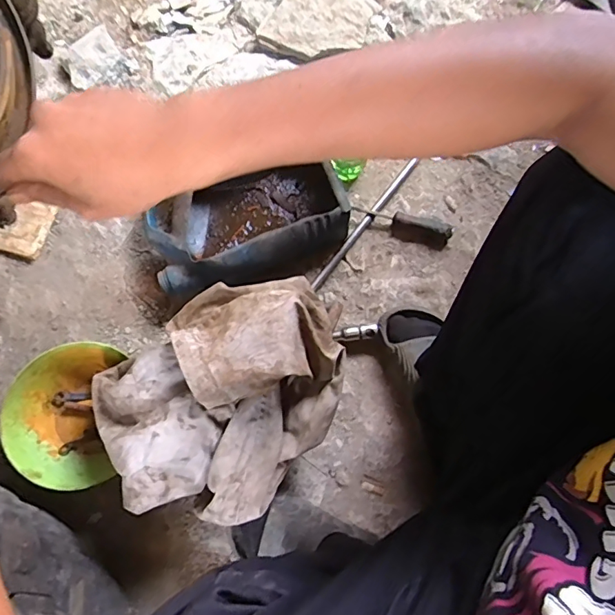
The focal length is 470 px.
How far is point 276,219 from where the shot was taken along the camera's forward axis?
805mm

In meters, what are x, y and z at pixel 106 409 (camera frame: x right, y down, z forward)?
(-0.263, 0.134, 0.610)

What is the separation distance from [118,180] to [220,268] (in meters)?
0.42

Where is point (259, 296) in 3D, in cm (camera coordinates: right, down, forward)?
(-6.0, -1.4, 58.5)

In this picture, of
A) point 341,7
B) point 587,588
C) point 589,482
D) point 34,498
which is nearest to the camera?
point 587,588

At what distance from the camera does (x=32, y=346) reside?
29.01 inches

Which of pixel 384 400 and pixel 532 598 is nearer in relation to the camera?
pixel 532 598

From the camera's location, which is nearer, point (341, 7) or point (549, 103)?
point (549, 103)

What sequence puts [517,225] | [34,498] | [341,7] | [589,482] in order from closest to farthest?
[589,482] < [517,225] < [34,498] < [341,7]

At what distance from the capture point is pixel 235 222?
811 mm

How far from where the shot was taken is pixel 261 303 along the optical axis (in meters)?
0.58

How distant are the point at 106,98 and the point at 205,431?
0.39 m

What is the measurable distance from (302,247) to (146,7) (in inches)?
24.52

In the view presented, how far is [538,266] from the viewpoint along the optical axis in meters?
0.33

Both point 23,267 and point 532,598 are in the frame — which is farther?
point 23,267

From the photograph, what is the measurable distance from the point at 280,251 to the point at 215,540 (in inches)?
17.04

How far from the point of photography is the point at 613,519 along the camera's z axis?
0.26 meters

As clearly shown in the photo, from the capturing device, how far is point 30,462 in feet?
2.10

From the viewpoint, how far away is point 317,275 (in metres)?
0.77

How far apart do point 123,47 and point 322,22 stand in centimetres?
38.4

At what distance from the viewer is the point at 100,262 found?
781mm

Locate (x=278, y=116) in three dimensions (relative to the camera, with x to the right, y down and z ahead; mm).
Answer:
(-18, -114, 279)

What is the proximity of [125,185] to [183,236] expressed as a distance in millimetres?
434
